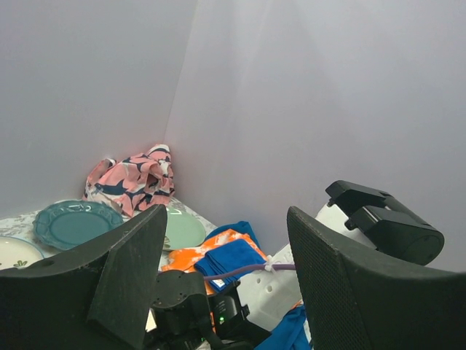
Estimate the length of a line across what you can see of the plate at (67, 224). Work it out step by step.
Actual size ≈ 19.5 cm
Edges: (37, 237), (108, 206)
Size in pixels = √((108 - 37)² + (237 - 206)²) = 77 px
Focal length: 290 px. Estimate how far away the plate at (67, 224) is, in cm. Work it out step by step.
Distance = focal length · actual size / size in pixels = 290 · 19.5 / 77 = 73.4 cm
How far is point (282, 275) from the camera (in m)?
0.356
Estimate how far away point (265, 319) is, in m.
0.363
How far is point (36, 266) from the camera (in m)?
0.073
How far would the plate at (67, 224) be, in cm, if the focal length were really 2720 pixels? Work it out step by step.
Distance = focal length · actual size / size in pixels = 2720 · 19.5 / 77 = 688.8 cm
